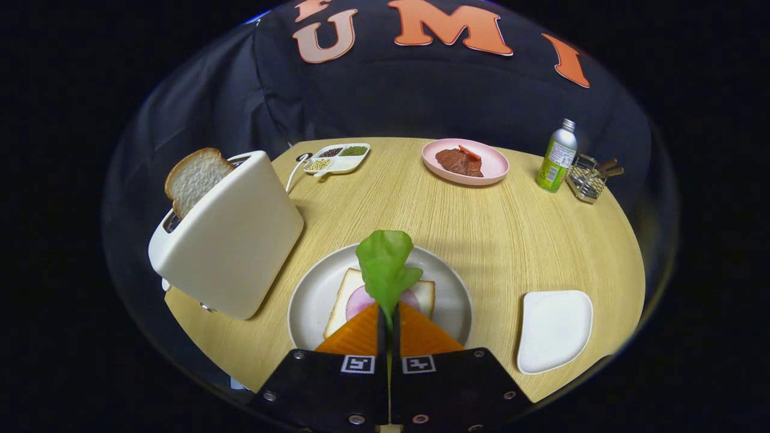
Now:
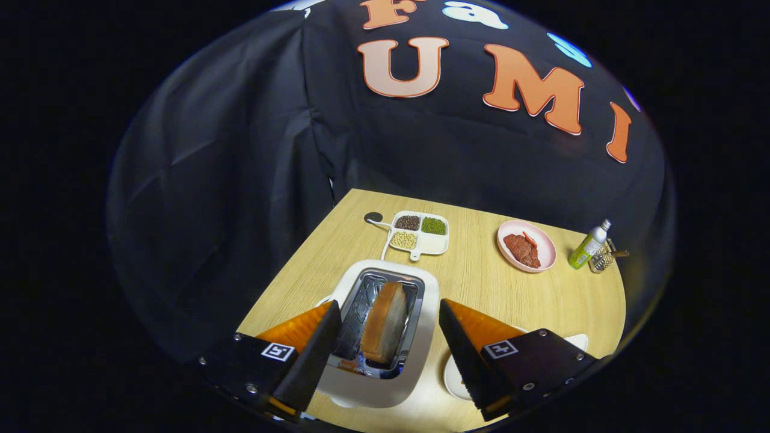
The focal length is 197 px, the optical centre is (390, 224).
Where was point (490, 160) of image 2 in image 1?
[422, 90]
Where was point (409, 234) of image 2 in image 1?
[326, 160]
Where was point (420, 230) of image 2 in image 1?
[337, 155]
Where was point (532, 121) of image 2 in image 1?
[452, 50]
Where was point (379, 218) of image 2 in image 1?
[309, 156]
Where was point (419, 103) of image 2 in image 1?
[345, 60]
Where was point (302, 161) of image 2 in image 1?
[261, 131]
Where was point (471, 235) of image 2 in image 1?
[397, 156]
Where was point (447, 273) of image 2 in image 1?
[352, 187]
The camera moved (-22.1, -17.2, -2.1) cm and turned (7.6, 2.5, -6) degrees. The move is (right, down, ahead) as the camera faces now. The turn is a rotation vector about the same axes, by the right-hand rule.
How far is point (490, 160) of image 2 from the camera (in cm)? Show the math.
In image 1: (422, 90)
Lens distortion: too large to triangulate
Estimated depth ~ 60.2 cm
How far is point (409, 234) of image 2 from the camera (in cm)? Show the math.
In image 1: (326, 160)
Lens distortion: too large to triangulate
Estimated depth ~ 50.6 cm
